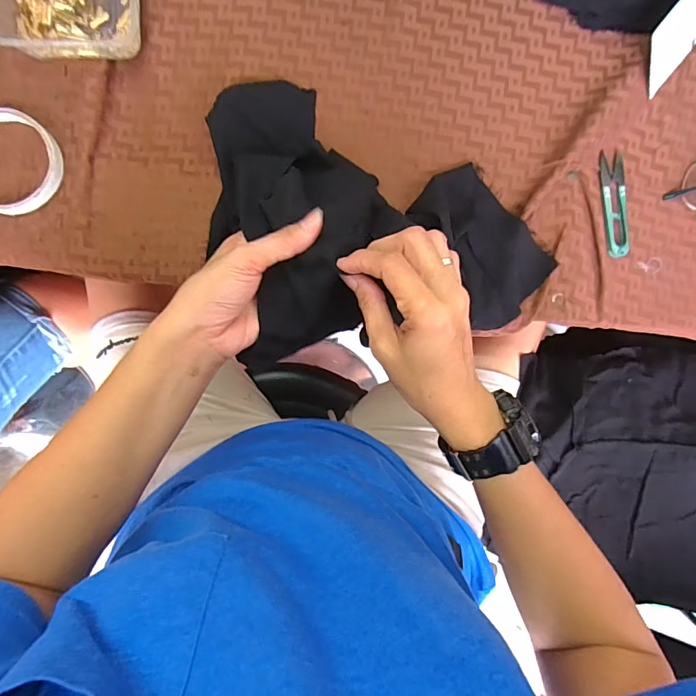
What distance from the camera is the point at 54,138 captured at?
0.362 meters

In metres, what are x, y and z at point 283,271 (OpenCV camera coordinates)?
(-0.048, -0.057, 0.322)

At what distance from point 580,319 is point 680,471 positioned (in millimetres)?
263

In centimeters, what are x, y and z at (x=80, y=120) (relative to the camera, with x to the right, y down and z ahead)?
(-23.1, -19.7, 36.9)

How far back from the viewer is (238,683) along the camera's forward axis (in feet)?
0.662

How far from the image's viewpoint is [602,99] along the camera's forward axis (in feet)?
1.324

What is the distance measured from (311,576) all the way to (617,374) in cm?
45.9

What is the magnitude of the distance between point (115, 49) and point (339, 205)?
24.6cm

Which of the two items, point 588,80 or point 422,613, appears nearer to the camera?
point 422,613

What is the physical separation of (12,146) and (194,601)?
390 mm

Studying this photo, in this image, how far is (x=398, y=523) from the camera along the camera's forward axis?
335mm

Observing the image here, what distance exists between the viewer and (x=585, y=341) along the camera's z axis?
1.928ft

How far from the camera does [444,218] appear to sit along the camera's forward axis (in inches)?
15.27

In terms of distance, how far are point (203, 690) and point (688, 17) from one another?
2.145ft

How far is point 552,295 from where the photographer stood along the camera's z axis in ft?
1.386

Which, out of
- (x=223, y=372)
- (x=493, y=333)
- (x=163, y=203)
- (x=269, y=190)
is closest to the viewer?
(x=269, y=190)

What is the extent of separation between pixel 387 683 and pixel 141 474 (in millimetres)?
209

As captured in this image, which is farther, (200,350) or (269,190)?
(269,190)

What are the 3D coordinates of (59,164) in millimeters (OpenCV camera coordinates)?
(-244, -156, 363)

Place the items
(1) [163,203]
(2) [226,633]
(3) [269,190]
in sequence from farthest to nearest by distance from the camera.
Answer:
1. (1) [163,203]
2. (3) [269,190]
3. (2) [226,633]

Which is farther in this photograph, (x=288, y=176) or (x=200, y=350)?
(x=288, y=176)

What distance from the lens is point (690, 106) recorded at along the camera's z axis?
425mm

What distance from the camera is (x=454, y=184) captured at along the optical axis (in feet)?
1.317
